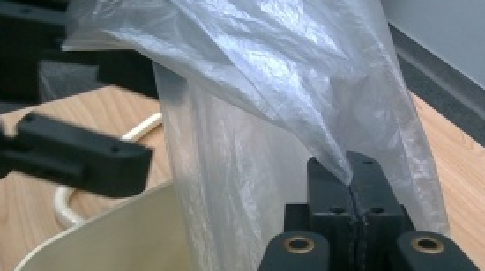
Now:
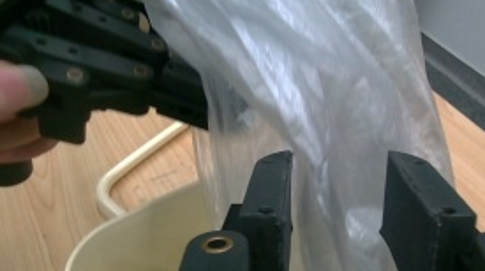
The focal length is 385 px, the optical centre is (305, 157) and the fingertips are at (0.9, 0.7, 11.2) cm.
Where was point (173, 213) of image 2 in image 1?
[136, 219]
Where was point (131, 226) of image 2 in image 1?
[88, 234]
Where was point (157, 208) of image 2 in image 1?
[119, 214]
